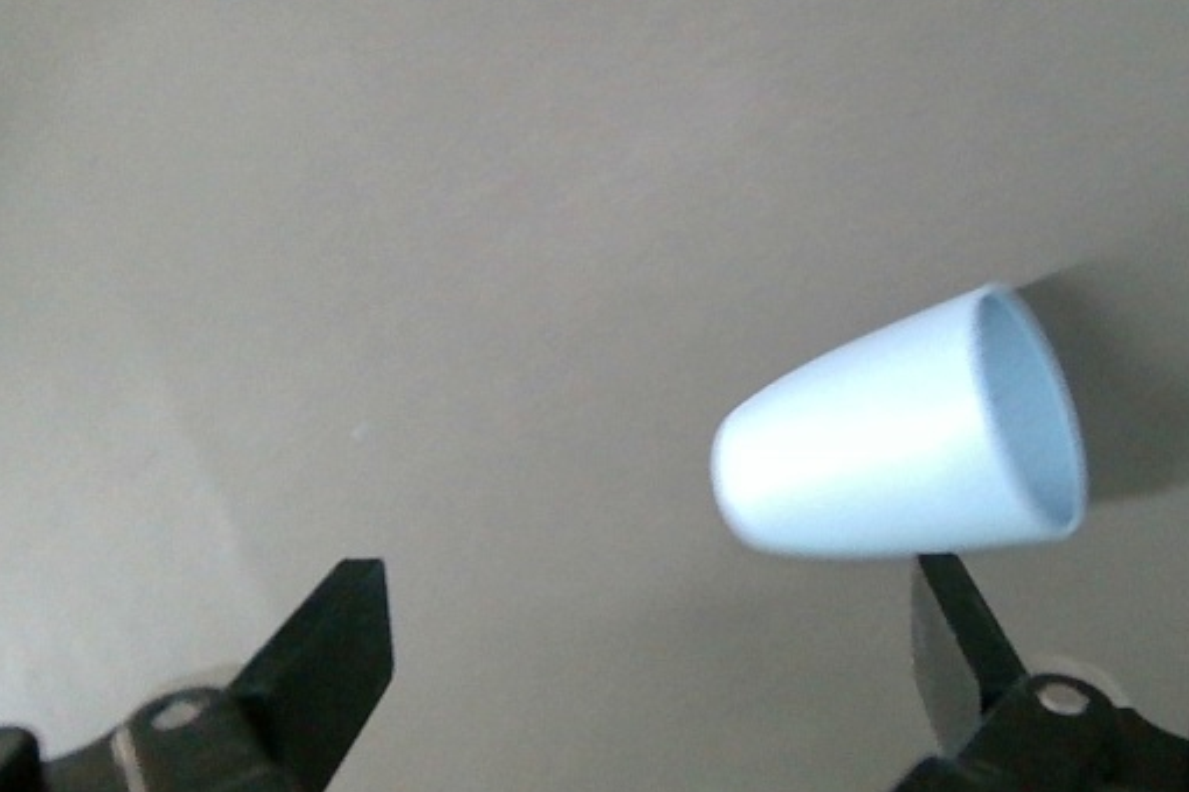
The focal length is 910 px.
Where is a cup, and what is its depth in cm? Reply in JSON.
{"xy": [924, 439], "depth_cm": 25.6}
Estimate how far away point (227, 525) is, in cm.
53.1
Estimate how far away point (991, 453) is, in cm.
24.4
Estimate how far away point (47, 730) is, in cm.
67.3
